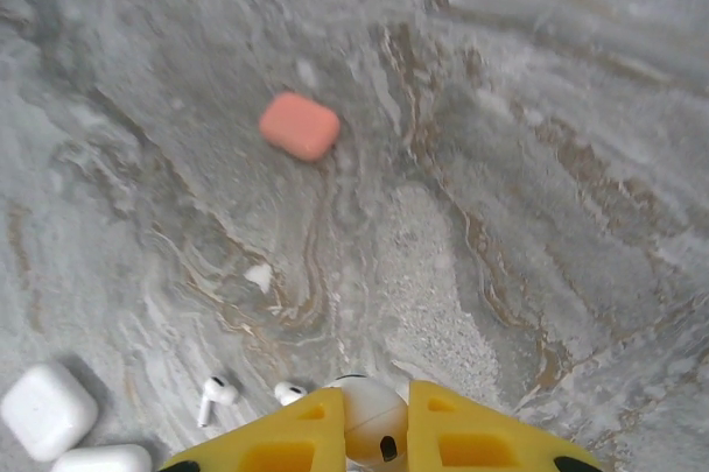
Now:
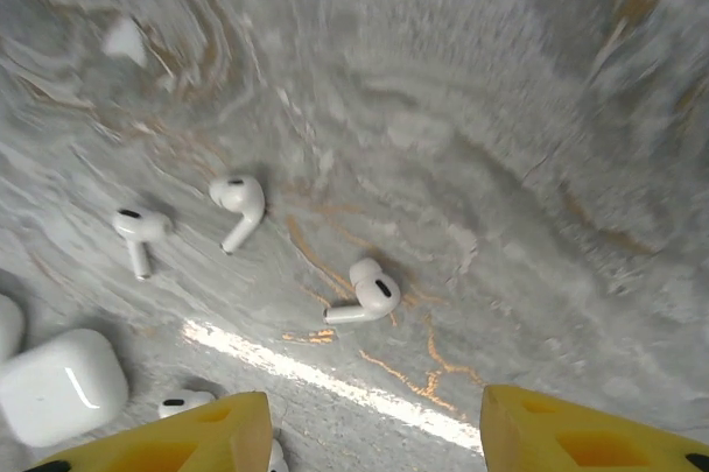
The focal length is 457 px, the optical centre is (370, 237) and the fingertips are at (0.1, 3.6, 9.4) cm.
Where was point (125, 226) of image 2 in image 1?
[212, 388]
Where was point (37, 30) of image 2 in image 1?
[210, 247]
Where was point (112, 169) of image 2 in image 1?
[214, 345]
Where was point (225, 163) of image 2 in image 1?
[289, 372]
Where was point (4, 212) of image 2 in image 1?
[124, 341]
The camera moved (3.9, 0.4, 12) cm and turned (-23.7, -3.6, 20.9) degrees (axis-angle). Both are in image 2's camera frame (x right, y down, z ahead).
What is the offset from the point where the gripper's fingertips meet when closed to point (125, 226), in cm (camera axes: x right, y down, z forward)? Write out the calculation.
Match in image 1: (212, 388)
Lens distortion: small
Corrected for the turn = (212, 388) rotated by (23.7, 3.6, -20.9) degrees = (278, 234)
Parallax in x = 278 − 125 = 153 px
Pixels from centre = 278 − 370 = -92 px
Depth = (focal length × move right − pixels from centre × move ahead) ÷ parallax = (457 × 3.9 − (-92) × 12) ÷ 153 = (1782.3 − (-1104)) ÷ 153 = 2886.3 ÷ 153 = 18.9 cm
Right of the camera = (x − centre x) × depth ÷ focal length = (125 − 370) × 18.9 ÷ 457 = -10.1 cm
Down from the camera = (y − centre y) × depth ÷ focal length = (226 − 237) × 18.9 ÷ 457 = -0.5 cm
Offset = (right, down, depth) − fingertips = (-10.1, -0.5, 18.9) − (0.1, 3.6, 9.4) = (-10.2, -4.1, 9.5) cm
Would closing now pinch that exact spot? no
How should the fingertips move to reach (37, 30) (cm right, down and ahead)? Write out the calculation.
Match in image 1: (210, 247)
Lens distortion: small
Corrected for the turn = (210, 247) rotated by (23.7, 3.6, -20.9) degrees = (213, 110)
Parallax in x = 213 − 37 = 176 px
Pixels from centre = 213 − 370 = -157 px
Depth = (focal length × move right − pixels from centre × move ahead) ÷ parallax = (457 × 3.9 − (-157) × 12) ÷ 176 = (1782.3 − (-1884)) ÷ 176 = 3666.3 ÷ 176 = 20.8 cm
Right of the camera ≈ -15.4 cm
Down from the camera ≈ -9.5 cm
Offset = (right, down, depth) − fingertips = (-15.4, -9.5, 20.8) − (0.1, 3.6, 9.4) = (-15.5, -13.1, 11.4) cm
Would closing now pinch that exact spot? no
